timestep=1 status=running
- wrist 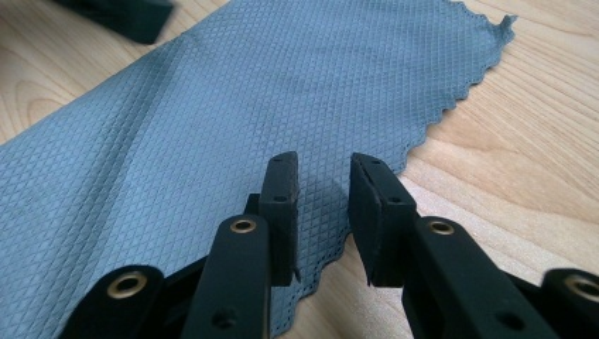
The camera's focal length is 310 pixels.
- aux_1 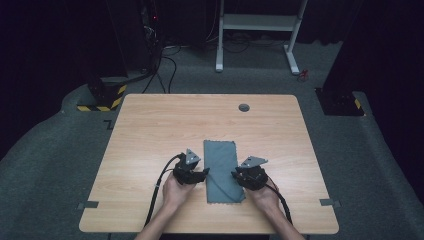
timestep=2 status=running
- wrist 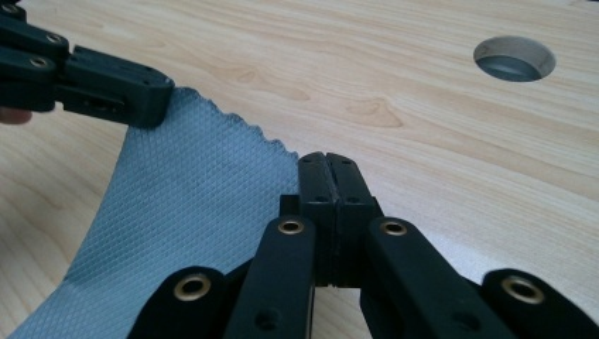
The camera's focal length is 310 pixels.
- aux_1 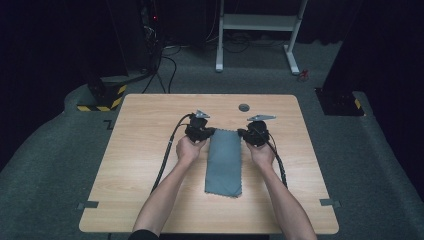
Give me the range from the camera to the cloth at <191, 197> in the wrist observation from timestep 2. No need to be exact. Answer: That's 128 millimeters.
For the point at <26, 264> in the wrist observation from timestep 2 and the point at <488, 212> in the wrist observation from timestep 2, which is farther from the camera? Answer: The point at <26, 264> in the wrist observation from timestep 2 is the farther one.
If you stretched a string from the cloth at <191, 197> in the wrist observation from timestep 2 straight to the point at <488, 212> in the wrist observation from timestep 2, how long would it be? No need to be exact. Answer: I'd say 146 millimeters.
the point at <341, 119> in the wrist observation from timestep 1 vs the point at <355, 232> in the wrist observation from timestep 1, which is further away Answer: The point at <341, 119> in the wrist observation from timestep 1 lies farther out.
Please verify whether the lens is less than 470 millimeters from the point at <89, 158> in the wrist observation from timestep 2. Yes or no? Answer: yes
